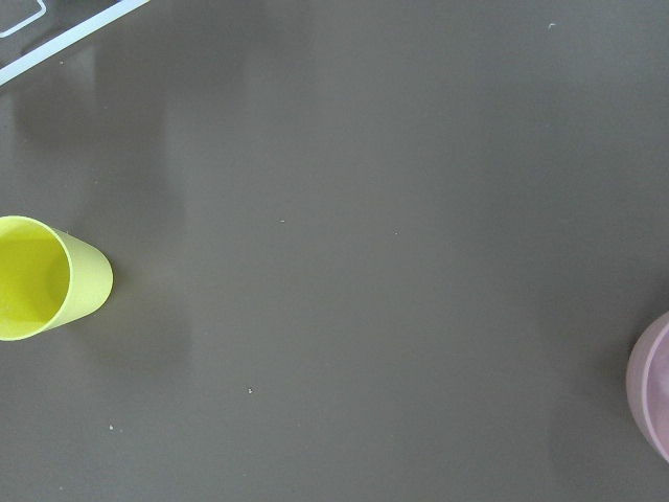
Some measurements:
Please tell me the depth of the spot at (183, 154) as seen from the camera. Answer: 402 mm.
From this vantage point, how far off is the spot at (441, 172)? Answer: 406 mm.
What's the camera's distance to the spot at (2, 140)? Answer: 400 mm.
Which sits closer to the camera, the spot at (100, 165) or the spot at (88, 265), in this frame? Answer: The spot at (88, 265).
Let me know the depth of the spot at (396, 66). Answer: 415 mm.
